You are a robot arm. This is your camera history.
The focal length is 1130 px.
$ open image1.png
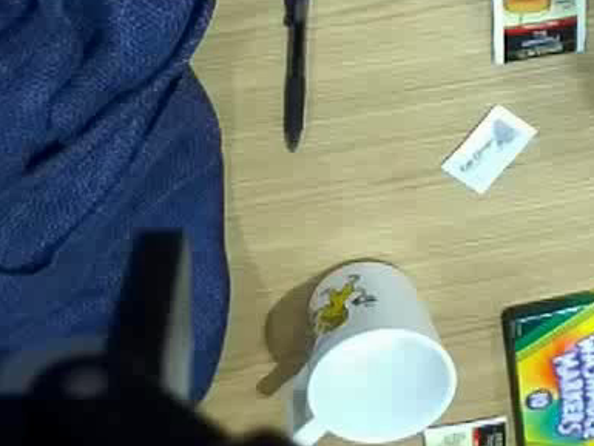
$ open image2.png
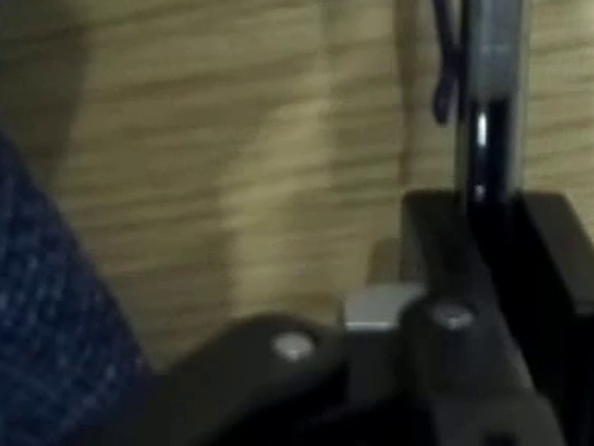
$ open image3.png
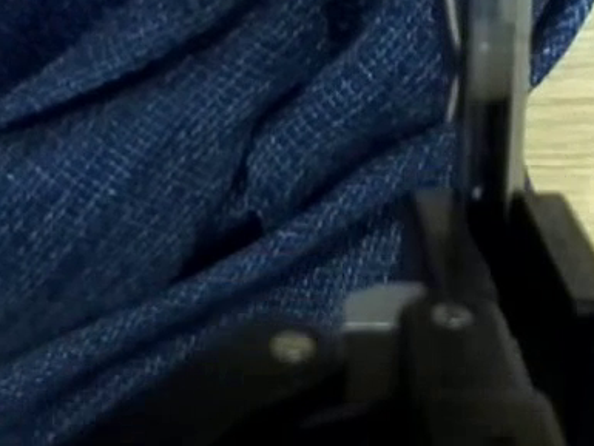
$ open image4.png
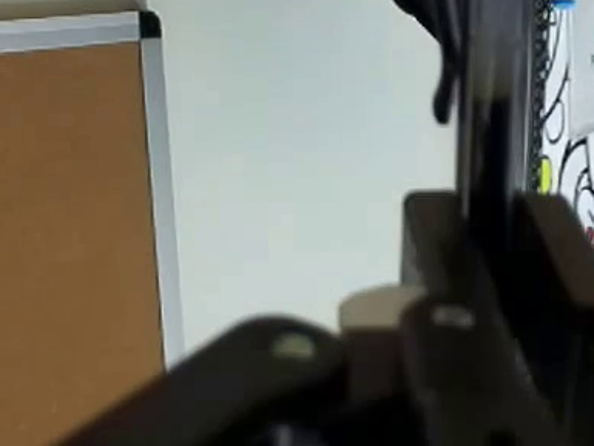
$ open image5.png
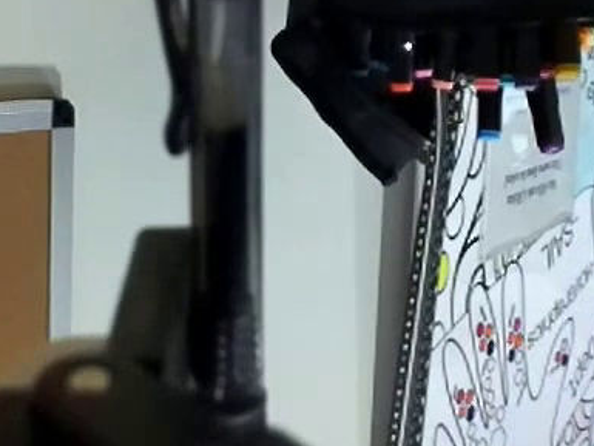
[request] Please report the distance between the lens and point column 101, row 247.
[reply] Approximately 778mm
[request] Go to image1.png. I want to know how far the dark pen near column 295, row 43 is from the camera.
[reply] Approximately 682mm
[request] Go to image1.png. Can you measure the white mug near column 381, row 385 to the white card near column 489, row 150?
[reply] Approximately 171mm
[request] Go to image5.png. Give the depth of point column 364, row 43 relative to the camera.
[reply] Approximately 632mm
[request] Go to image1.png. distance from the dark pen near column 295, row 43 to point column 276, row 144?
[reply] Approximately 75mm
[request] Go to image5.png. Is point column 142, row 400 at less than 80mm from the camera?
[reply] No
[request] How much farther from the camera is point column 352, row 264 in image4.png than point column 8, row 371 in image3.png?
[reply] 611mm
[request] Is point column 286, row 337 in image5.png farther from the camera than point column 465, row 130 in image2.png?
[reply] Yes
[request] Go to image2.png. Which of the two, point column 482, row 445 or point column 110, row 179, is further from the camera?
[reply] Point column 110, row 179
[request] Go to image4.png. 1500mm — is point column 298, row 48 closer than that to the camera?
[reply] Yes
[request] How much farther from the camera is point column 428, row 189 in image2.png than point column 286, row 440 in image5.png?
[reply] 83mm
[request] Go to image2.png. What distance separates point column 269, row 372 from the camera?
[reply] Approximately 117mm
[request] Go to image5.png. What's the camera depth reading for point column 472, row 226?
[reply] Approximately 1207mm
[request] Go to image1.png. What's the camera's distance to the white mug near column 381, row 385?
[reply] Approximately 754mm
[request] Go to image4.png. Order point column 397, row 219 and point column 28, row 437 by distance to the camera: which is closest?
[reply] Point column 28, row 437
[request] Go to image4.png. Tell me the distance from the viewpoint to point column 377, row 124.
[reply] Approximately 945mm
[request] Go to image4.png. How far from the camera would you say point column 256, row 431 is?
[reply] Approximately 110mm
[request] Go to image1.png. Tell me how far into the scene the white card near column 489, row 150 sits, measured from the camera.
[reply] Approximately 752mm
